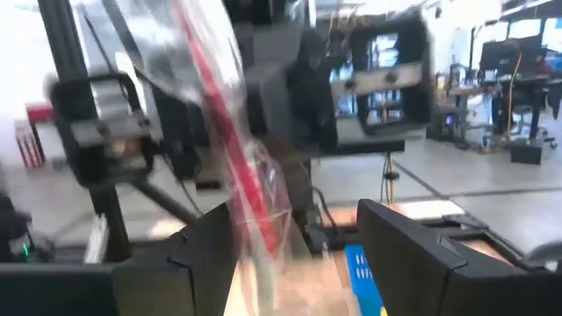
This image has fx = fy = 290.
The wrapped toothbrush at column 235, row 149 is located 0.051 metres from the end effector's fingertips.
